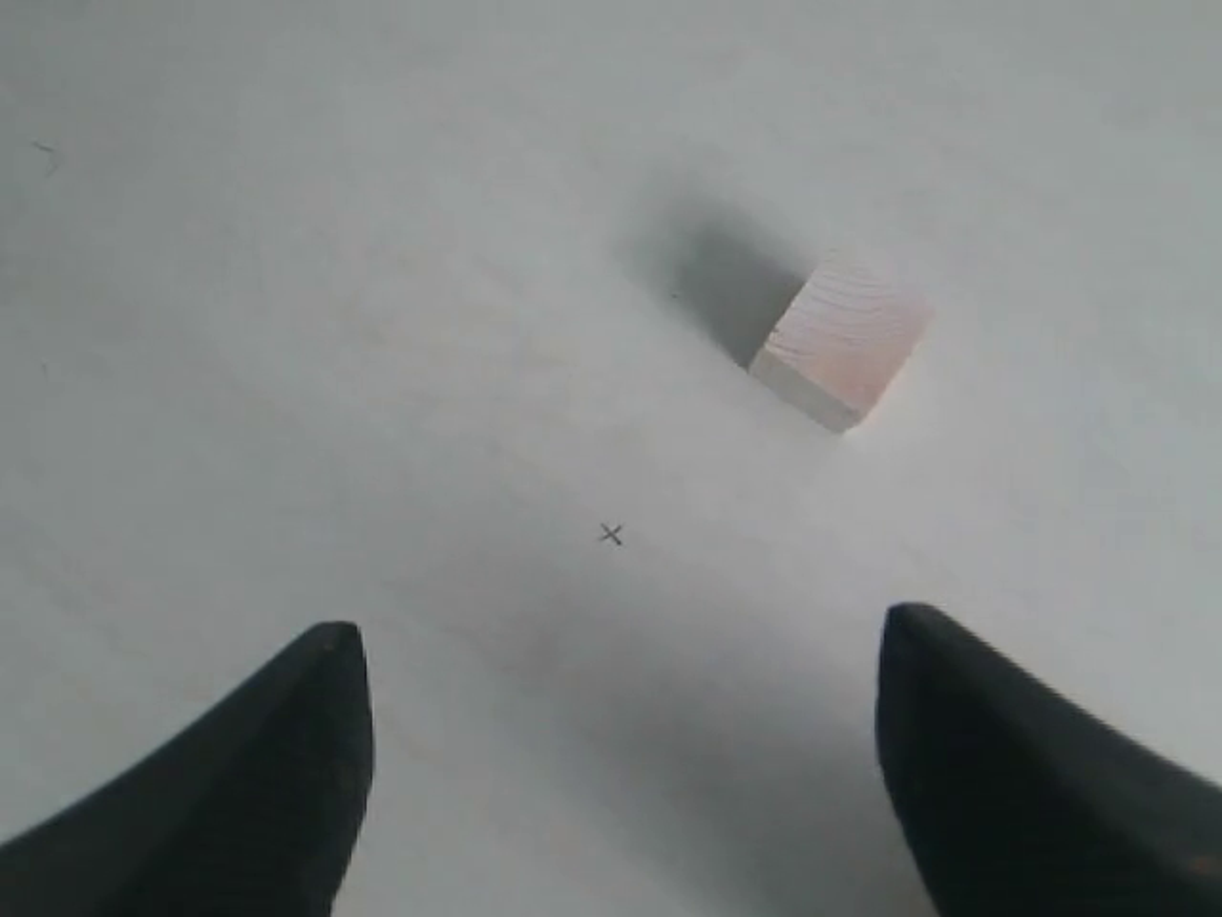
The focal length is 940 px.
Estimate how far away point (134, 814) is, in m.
0.077
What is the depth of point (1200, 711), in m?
0.304
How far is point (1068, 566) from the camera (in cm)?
31.2
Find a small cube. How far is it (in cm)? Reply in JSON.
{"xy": [850, 329], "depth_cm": 28.6}
